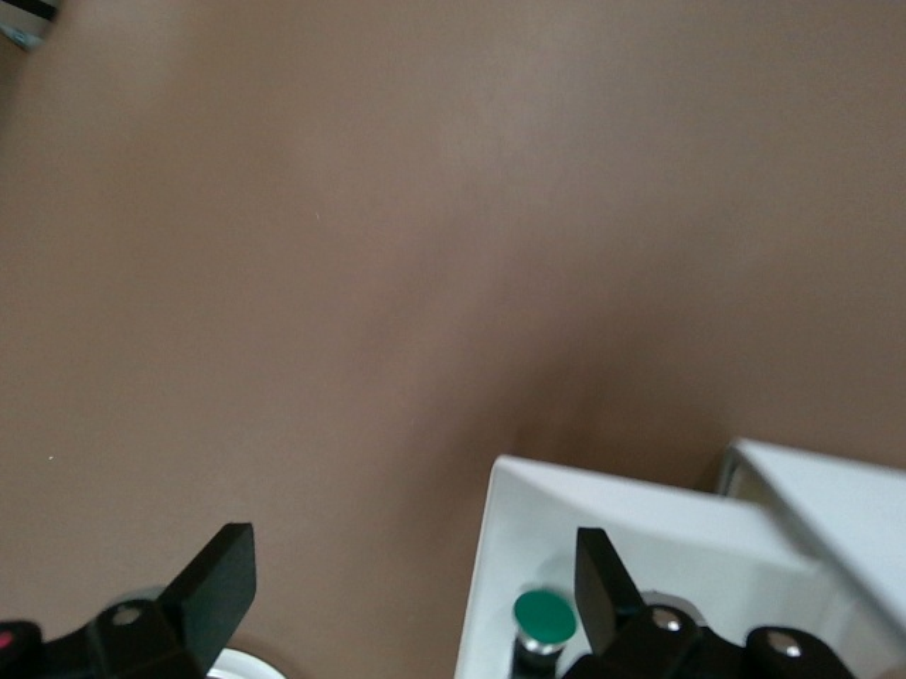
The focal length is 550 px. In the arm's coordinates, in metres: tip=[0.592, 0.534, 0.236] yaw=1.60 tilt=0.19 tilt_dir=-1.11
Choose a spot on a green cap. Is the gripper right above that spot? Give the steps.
Green cap: pixel (544, 618)
Spot straight below the gripper: (494, 360)
Offset right in the picture ≈ 0.039 m
Offset up in the picture ≈ -0.138 m
Picture right, in the arm's axes = (cos(yaw), sin(yaw)) = (cos(1.60), sin(1.60)) = (-0.029, 1.000)
Picture up, in the arm's axes = (-sin(yaw), cos(yaw)) = (-1.000, -0.029)
Move = offset right · picture right + offset up · picture up = 0.039 · (-0.029, 1.000) + (-0.138) · (-1.000, -0.029) = (0.137, 0.043) m
Target = tip + move = (0.592, 0.534) + (0.137, 0.043) = (0.729, 0.577) m
Distance to move = √(0.137² + 0.043²) = 0.144 m
Lined up (within 0.02 m)? 0.144 ≥ 0.02, so no
